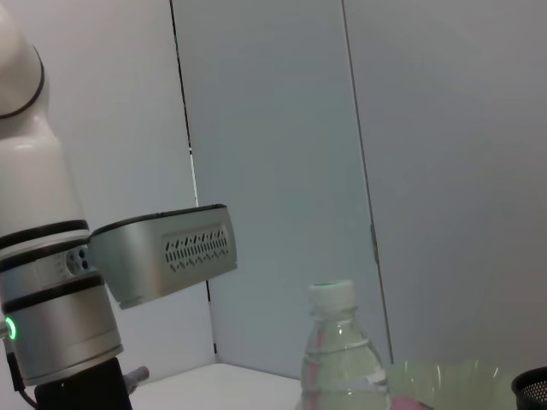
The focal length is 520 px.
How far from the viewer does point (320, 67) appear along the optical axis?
681mm

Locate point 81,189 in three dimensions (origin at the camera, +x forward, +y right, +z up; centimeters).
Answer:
(83.2, -31.5, 2.7)

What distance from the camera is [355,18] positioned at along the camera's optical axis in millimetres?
630

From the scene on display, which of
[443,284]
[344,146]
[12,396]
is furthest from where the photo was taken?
[12,396]

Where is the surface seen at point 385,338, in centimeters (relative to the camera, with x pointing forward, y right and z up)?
(63.5, 12.9, -16.2)

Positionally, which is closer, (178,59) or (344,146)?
(344,146)

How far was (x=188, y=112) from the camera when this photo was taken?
0.945m

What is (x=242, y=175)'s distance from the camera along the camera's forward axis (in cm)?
83.5

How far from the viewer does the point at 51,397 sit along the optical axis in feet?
0.952

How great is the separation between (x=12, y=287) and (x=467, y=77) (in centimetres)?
44.8

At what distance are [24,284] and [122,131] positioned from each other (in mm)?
623

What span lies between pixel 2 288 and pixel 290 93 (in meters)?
0.509

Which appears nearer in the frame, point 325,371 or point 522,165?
point 325,371

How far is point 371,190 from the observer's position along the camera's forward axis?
0.632m

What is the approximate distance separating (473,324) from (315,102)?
0.337m

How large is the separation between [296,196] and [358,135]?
0.470 feet

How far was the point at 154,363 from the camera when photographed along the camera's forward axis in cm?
87.2

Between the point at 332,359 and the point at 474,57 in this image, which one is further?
the point at 474,57

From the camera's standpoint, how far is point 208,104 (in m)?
0.893

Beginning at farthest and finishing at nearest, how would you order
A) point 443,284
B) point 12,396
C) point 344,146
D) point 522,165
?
point 12,396 > point 344,146 > point 443,284 > point 522,165

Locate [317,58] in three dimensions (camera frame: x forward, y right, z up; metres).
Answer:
(0.684, 0.051, 0.195)

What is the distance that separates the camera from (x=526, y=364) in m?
0.505

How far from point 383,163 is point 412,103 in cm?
7.7
